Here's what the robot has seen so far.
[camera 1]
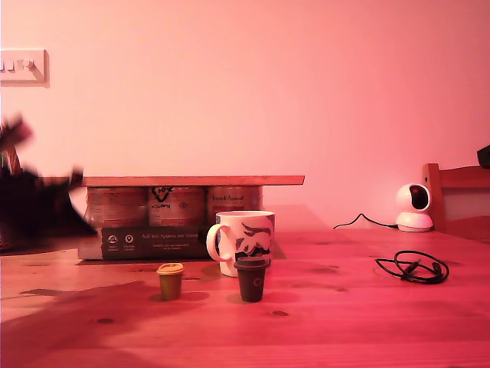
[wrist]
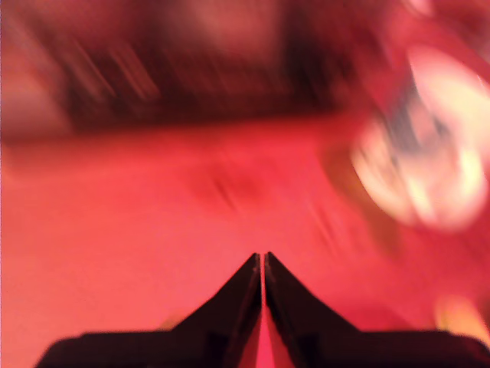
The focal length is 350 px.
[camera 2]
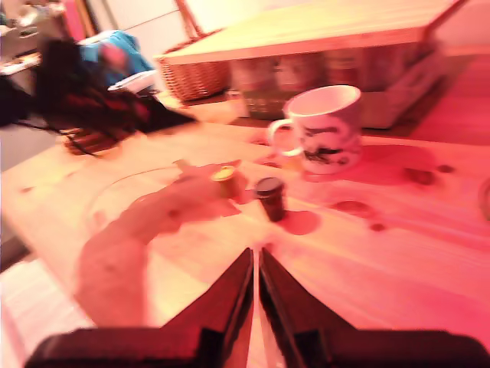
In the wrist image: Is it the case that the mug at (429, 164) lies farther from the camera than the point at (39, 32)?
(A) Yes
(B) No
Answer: A
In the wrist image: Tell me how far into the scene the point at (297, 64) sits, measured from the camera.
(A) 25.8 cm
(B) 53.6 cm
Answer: A
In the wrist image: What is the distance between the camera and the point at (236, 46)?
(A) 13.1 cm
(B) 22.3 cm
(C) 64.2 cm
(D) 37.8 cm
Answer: B
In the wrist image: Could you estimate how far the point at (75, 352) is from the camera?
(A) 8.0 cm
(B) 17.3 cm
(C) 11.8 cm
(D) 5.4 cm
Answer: D
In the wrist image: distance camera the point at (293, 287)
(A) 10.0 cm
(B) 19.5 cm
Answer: A
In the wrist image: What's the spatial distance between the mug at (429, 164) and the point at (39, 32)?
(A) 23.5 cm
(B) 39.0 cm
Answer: A
